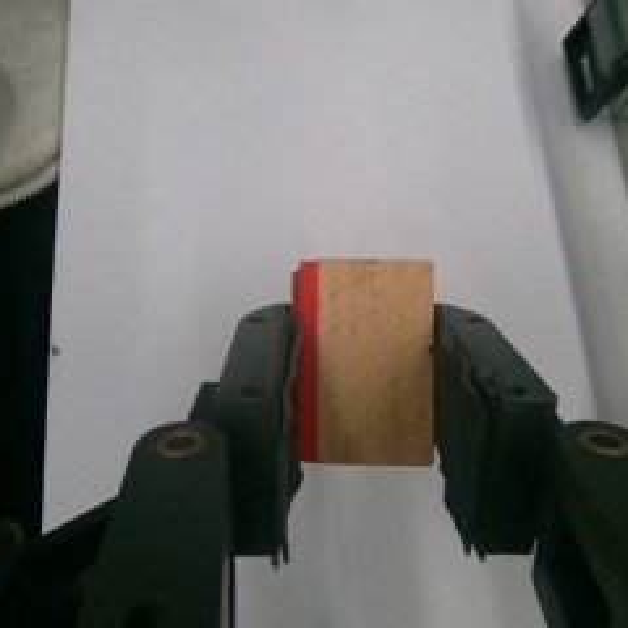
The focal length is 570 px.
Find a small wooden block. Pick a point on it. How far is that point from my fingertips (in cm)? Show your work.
Where the fingertips would meet: pixel (358, 347), depth ~ 11.2 cm
Small wooden block: pixel (362, 362), depth ~ 8.2 cm
Ahead = object depth - fingertip depth = 8.2 - 11.2 = -3.0 cm
Right of the fingertips ~ -0.2 cm
Down from the fingertips ~ 0.0 cm
Distance = sqrt(ahead**2 + right**2 + down**2) = sqrt((-3.0)**2 + (-0.2)**2 + 0.0**2) = 3.0 cm
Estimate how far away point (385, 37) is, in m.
0.179
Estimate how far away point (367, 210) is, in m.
0.164
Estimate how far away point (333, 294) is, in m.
0.081
